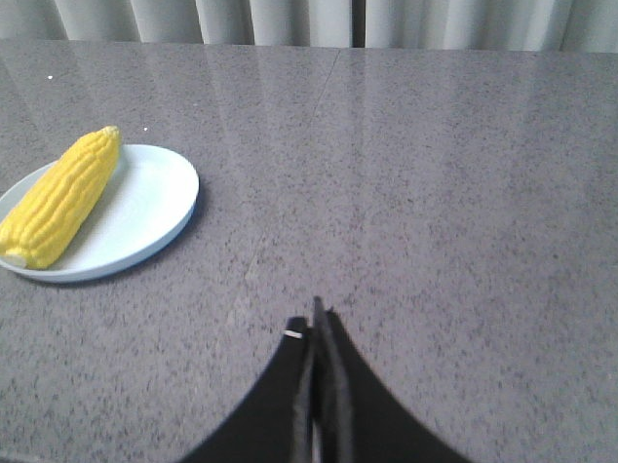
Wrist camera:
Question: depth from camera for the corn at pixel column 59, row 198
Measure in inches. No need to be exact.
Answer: 16

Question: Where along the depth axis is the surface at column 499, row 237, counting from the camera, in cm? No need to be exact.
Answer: 40

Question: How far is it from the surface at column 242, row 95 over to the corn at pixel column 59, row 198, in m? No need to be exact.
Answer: 0.29

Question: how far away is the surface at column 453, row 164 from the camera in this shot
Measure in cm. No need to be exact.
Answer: 48

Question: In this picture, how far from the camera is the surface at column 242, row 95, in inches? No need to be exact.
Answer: 25

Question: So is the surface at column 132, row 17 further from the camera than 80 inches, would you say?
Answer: nope

